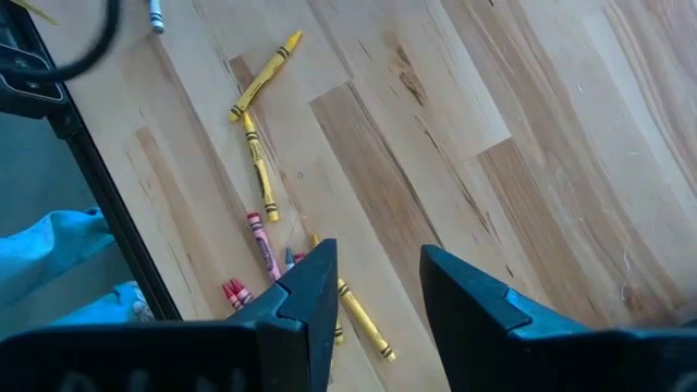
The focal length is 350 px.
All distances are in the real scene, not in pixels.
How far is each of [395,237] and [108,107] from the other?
0.899 ft

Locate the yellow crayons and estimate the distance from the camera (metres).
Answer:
(253, 92), 0.295 metres

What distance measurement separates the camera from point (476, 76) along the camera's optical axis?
283 millimetres

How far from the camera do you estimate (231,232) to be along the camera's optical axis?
0.985 feet

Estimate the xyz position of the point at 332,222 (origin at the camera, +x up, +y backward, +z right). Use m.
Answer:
(-0.021, -0.294, -0.017)

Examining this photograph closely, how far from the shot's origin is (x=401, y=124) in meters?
0.288

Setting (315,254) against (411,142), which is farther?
(411,142)

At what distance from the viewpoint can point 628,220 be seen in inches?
10.88

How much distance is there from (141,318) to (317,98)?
0.247 metres

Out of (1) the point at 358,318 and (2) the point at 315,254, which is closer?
(2) the point at 315,254

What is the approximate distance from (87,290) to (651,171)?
49.7cm

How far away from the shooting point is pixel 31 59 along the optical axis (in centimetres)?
28.8

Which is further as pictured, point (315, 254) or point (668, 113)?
point (668, 113)

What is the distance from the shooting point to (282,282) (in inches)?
2.96

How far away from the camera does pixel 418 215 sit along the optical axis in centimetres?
28.8

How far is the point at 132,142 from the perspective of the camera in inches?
12.04

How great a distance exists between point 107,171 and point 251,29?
0.177m

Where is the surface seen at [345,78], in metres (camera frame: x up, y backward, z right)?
(0.097, -0.291, -0.007)
